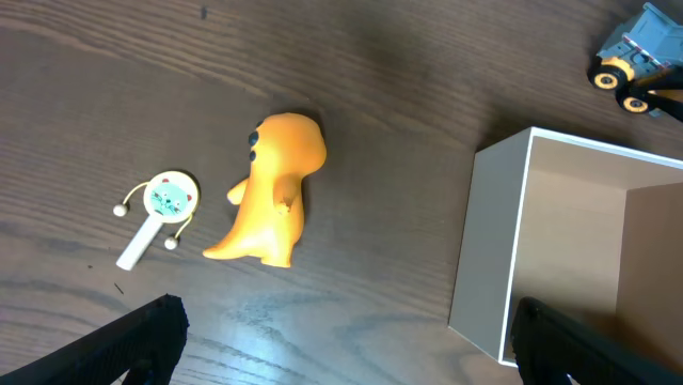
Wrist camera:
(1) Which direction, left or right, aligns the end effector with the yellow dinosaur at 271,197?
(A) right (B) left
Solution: (B)
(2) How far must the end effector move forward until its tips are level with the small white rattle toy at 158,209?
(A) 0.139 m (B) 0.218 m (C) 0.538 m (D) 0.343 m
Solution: (B)
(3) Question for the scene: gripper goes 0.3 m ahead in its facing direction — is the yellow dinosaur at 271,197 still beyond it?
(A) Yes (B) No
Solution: (B)
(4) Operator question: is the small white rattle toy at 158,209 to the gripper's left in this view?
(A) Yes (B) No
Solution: (A)
